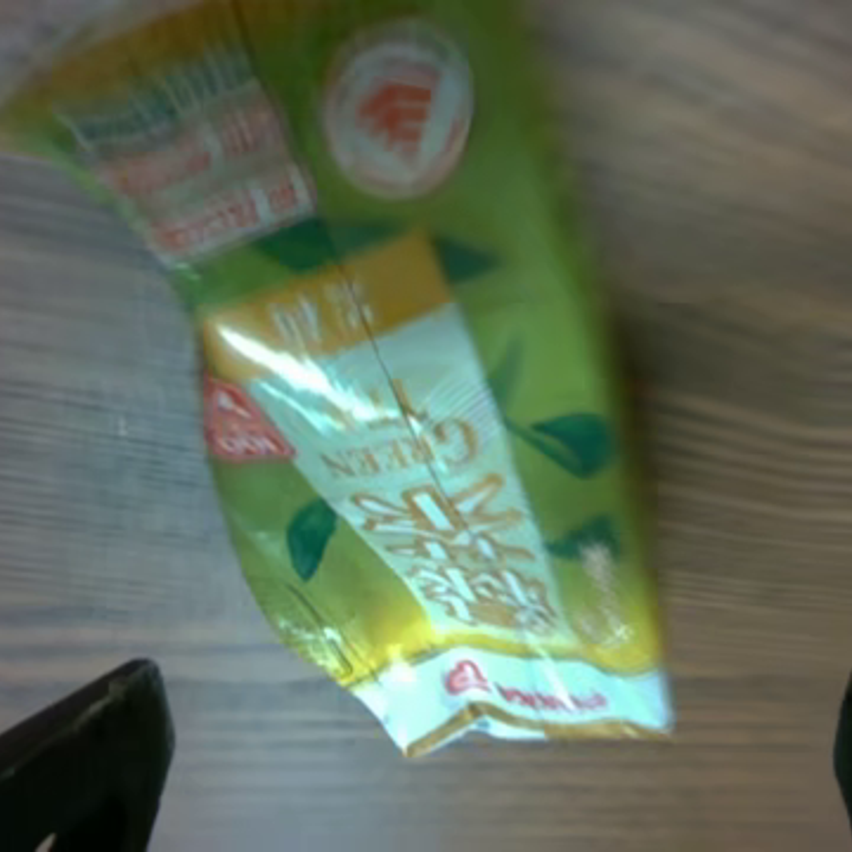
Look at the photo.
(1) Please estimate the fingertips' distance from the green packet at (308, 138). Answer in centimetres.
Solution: 7.7 centimetres
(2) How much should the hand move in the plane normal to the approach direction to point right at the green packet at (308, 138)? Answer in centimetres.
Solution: 2.5 centimetres left, 6.3 centimetres up
